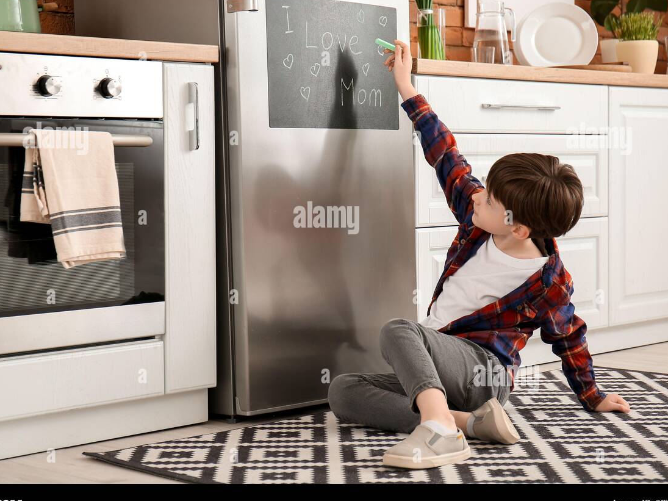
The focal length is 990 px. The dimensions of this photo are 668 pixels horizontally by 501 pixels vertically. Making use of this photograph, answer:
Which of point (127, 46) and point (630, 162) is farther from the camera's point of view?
point (630, 162)

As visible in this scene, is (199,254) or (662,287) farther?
(662,287)

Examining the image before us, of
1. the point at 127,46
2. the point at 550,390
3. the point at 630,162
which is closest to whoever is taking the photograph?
the point at 127,46

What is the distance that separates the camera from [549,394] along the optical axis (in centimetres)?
247

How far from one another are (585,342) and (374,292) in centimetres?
53

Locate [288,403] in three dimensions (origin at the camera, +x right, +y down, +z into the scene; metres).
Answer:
(-0.11, 0.36, 2.31)

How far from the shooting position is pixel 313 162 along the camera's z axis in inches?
91.2

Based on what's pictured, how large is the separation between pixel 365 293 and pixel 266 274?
0.98 feet

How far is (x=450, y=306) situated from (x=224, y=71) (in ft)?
2.40

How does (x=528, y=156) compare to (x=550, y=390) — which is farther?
(x=550, y=390)

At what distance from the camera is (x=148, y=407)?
7.11 feet

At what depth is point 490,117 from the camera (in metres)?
2.73

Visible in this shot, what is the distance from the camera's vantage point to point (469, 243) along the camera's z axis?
2200 millimetres

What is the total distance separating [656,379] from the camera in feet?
8.70

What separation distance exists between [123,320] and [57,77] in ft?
1.70

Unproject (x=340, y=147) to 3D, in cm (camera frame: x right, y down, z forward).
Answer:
(1, -25, 237)

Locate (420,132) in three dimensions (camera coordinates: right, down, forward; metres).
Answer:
(0.21, -0.28, 2.37)

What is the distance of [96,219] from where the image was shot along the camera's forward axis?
1969 millimetres

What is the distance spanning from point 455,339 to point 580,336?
31 cm

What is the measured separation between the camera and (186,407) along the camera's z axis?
7.33 ft

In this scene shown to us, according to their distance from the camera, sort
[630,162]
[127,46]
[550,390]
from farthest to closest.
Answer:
[630,162] > [550,390] > [127,46]

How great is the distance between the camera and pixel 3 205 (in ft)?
6.20

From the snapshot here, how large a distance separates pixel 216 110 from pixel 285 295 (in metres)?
0.45
